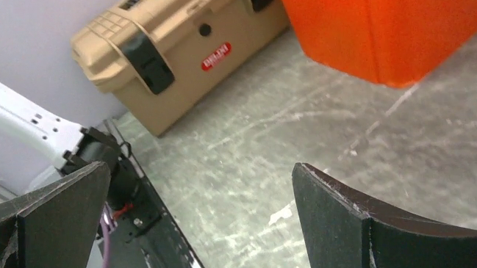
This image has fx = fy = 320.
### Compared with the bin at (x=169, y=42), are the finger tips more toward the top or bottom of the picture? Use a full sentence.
The finger tips are nearer the bottom of the picture than the bin at (x=169, y=42).

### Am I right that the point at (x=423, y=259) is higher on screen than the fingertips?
No.

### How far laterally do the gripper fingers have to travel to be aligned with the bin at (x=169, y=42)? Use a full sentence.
With respect to the gripper tips, the lateral displacement of the bin at (x=169, y=42) is 2.8 inches to the left.

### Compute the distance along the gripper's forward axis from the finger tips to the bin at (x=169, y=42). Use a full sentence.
The gripper's remaining advance to be level with the bin at (x=169, y=42) is 15.5 inches.

